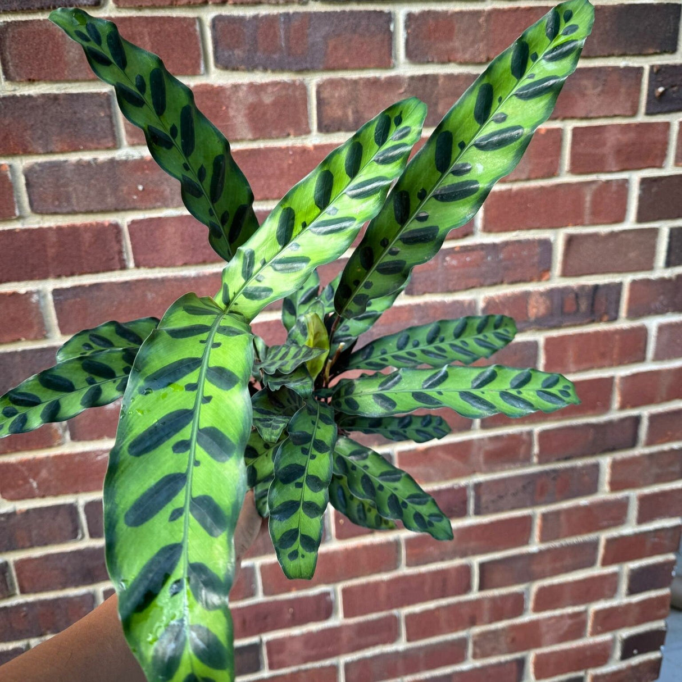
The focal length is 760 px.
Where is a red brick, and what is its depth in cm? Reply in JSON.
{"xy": [303, 41], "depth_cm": 80.5}
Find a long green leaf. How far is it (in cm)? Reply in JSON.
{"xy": [171, 128], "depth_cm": 54.6}
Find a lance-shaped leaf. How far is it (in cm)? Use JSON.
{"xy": [456, 391], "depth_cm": 58.9}
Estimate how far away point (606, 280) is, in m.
0.97
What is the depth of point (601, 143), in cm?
90.1
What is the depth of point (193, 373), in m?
0.46
